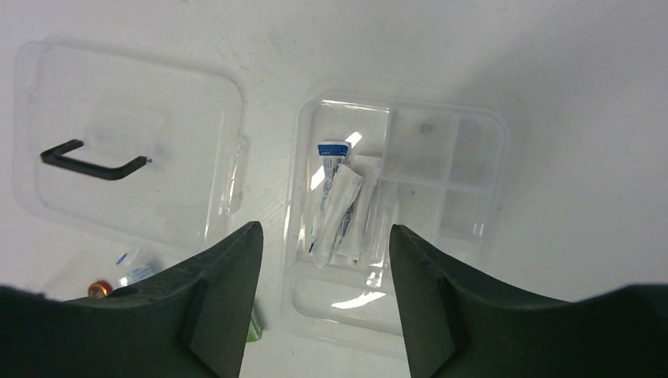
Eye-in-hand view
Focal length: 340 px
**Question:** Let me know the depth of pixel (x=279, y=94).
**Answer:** 291 mm

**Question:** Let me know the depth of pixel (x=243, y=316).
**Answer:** 116 mm

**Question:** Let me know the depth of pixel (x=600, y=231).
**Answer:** 257 mm

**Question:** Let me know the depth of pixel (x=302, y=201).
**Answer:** 301 mm

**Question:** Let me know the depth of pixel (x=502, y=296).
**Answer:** 70 mm

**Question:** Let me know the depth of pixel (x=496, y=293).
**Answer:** 73 mm

